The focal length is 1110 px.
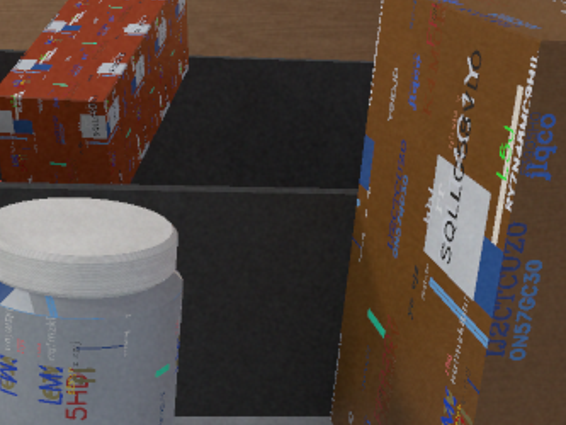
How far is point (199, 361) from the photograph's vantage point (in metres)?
0.553

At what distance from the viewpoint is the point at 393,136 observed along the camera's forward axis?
1.611 ft

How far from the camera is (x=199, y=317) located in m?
0.546

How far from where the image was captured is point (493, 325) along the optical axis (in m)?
0.384

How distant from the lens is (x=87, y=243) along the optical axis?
1.201ft

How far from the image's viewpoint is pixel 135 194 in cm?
51.9
